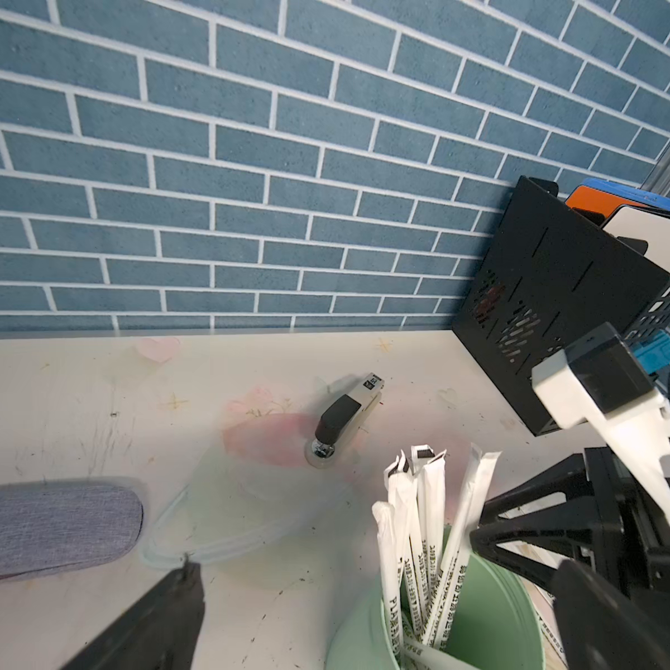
By how much should the gripper move forward to bring its tips level with the stapler near (345, 415)? Use a full sentence.
Answer: The axial distance from the jaws to the stapler near (345, 415) is 11.5 inches.
how far r the fingers from the grey pouch near (3, 530)
Use a full sentence.
Answer: The straight-line distance between the gripper tips and the grey pouch near (3, 530) is 14.1 inches.
gripper has to go left to reach the stapler near (345, 415)? Reply YES or NO.
Answer: YES.
